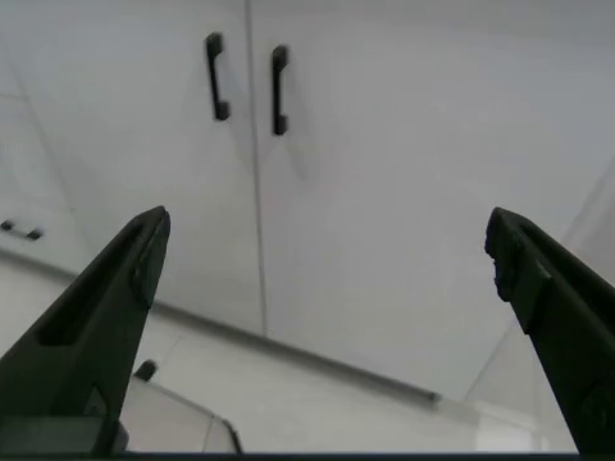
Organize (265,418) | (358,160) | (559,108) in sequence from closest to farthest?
(559,108)
(358,160)
(265,418)

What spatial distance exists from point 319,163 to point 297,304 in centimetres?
30.6

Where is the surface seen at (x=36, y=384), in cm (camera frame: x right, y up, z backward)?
(-4.4, -2.5, -6.7)

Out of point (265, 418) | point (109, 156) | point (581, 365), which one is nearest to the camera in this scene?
point (581, 365)

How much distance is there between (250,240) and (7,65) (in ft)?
1.455

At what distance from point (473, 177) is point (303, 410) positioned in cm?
59.6

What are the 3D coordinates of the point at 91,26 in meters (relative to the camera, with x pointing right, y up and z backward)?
(-0.268, 0.254, -0.507)

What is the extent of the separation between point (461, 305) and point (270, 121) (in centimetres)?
37.2

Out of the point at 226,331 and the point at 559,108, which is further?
the point at 226,331

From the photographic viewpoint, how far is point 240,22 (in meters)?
0.444

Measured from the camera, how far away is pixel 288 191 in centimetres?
57.8

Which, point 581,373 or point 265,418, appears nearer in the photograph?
point 581,373

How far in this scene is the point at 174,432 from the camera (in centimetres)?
58.0

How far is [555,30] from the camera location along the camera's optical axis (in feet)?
1.180

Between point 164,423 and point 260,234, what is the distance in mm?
307

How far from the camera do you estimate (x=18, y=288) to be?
3.416ft

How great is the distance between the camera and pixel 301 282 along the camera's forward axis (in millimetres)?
697

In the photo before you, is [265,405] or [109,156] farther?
[265,405]

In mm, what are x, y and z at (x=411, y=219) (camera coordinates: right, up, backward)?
(132, 14, -535)

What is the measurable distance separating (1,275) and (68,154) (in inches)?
23.85

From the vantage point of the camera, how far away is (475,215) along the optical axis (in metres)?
0.498

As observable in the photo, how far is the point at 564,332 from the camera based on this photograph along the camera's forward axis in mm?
89

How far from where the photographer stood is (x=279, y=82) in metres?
0.459
